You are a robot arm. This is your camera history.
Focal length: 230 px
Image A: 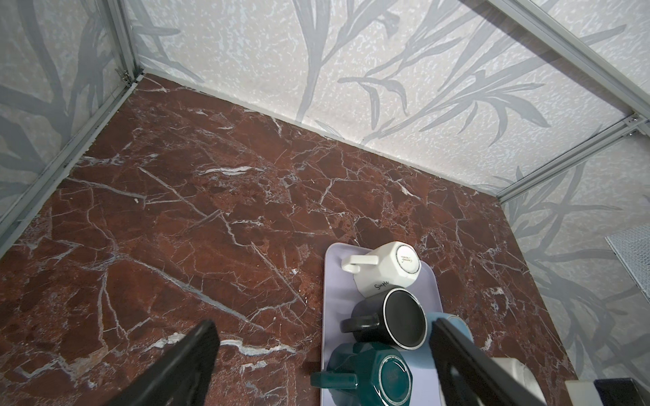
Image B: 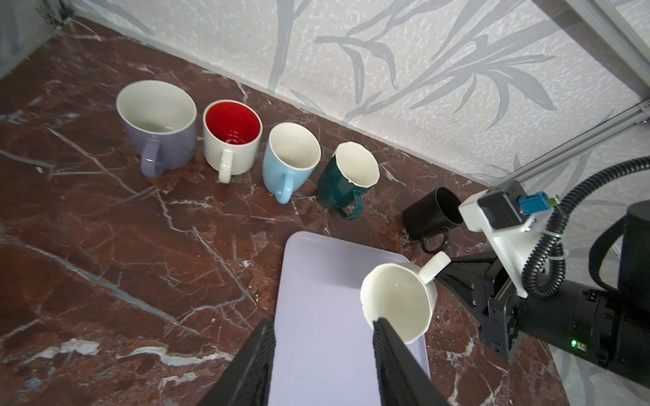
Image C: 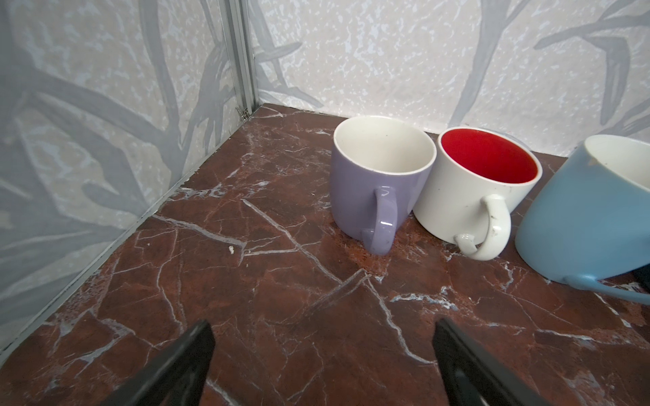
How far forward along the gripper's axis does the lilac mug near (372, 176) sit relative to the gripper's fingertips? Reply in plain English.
That'd be 95 millimetres.
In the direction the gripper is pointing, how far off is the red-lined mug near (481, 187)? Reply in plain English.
Approximately 101 millimetres.
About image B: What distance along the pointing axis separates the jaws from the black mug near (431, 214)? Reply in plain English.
Something like 339 millimetres.
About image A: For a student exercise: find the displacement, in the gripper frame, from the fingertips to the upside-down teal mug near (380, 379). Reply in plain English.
Should be 69 millimetres right, 210 millimetres down and 91 millimetres forward.
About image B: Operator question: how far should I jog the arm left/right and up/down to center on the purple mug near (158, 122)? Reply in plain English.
I'd say 255 millimetres left and 31 millimetres up.
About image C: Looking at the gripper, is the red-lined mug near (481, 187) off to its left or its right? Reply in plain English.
Right, as far as I can tell.
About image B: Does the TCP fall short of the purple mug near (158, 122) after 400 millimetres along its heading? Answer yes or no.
No.
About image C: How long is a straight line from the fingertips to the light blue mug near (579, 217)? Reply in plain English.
approx 210 millimetres
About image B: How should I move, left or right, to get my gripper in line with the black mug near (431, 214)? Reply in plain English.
Right, judging by the image.
